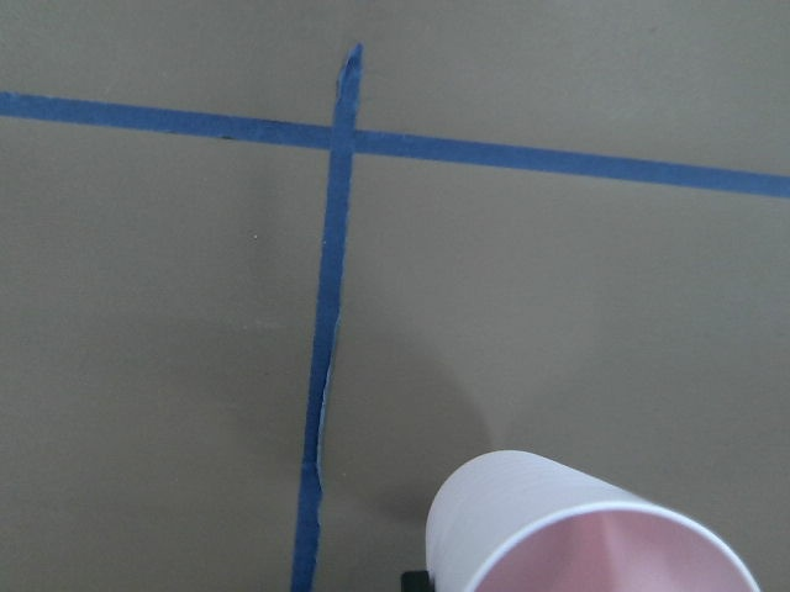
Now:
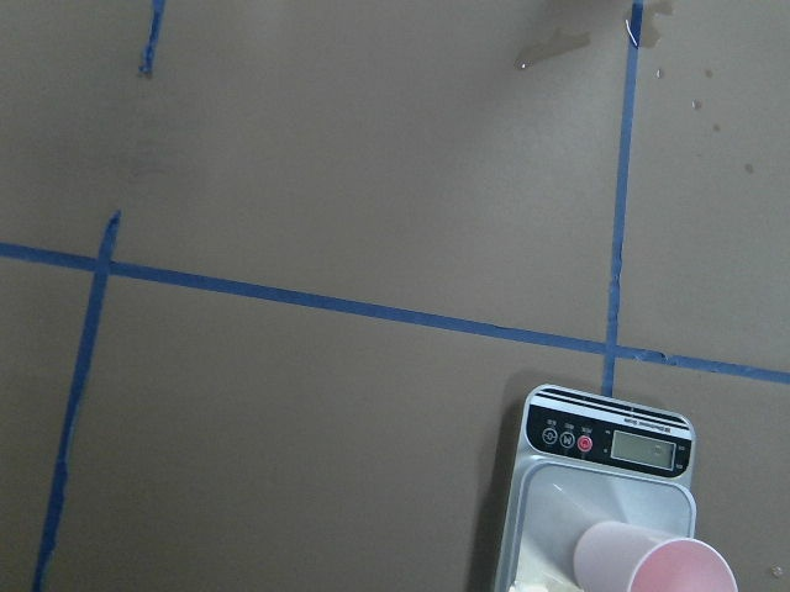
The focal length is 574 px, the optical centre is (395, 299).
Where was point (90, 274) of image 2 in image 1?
[325, 154]
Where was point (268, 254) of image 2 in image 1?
[602, 104]
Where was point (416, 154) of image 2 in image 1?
out of view
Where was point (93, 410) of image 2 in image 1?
[353, 377]
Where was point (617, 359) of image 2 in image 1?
out of view
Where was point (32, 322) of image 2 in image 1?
[243, 238]
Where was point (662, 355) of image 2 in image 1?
out of view
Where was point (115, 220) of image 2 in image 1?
[355, 59]
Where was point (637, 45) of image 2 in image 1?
out of view
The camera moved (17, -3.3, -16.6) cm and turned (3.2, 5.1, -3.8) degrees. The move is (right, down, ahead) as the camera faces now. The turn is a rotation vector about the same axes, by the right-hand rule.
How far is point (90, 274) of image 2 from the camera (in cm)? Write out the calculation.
Match in image 1: (325, 154)
Lens distortion: small
Corrected for the turn = (325, 154) rotated by (-3.2, -5.1, 3.8) degrees = (282, 180)
Shift in x = 282 - 90 = 192 px
Pixels from centre = 282 - 395 = -113 px
Depth = (focal length × move right - pixels from centre × move ahead) / shift = (574 × 17 - (-113) × (-16.6)) / 192 = (9758 - 1875.8) / 192 = 7882.2 / 192 = 41.1 cm
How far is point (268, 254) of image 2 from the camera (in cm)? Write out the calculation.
Match in image 1: (602, 104)
Lens distortion: small
Corrected for the turn = (602, 104) rotated by (-3.2, -5.1, 3.8) degrees = (554, 156)
Shift in x = 554 - 268 = 286 px
Pixels from centre = 554 - 395 = 159 px
Depth = (focal length × move right - pixels from centre × move ahead) / shift = (574 × 17 - 159 × (-16.6)) / 286 = (9758 - (-2639.4)) / 286 = 12397.4 / 286 = 43.3 cm
